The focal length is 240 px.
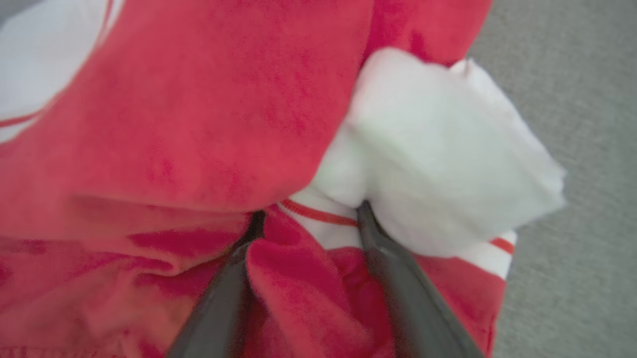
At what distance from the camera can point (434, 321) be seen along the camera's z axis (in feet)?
0.189

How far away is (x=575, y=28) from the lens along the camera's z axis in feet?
0.278
